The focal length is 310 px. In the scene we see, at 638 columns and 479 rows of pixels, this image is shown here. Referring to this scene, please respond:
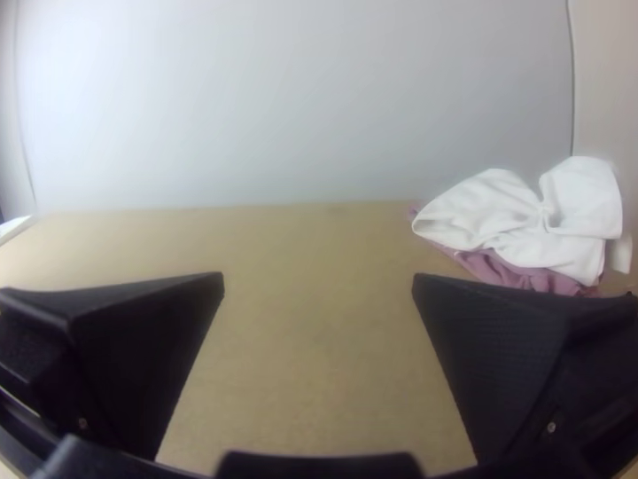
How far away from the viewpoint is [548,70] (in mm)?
484

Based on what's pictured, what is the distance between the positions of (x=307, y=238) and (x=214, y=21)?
53.2 cm

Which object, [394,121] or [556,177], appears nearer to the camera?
[556,177]

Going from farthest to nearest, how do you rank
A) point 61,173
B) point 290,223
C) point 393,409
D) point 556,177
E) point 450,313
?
point 61,173, point 290,223, point 556,177, point 393,409, point 450,313

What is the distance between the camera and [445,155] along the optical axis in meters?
0.616

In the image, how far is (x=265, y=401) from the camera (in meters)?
0.211

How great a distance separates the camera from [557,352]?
0.042 metres

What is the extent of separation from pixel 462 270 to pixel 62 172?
115.7 centimetres

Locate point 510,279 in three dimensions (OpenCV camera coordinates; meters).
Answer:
(0.202, 0.048, 0.276)

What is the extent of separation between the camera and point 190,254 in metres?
0.429

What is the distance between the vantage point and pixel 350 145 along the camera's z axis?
630 mm

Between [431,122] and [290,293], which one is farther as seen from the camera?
[431,122]

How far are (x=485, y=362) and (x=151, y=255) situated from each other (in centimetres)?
47.8

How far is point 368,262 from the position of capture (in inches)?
14.84

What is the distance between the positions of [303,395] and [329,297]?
12.6 centimetres

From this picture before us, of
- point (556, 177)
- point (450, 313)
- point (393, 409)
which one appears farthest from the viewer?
point (556, 177)

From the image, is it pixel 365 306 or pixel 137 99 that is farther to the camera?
pixel 137 99

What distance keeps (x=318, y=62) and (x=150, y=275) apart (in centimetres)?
51.1

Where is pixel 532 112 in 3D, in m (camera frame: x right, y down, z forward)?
(0.507, -0.282, 0.539)

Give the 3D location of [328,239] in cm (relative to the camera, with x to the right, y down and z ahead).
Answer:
(1.3, -0.1, 44.2)

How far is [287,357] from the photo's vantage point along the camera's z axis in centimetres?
25.2

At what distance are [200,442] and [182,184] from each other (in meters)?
0.665

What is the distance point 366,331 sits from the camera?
0.898 ft
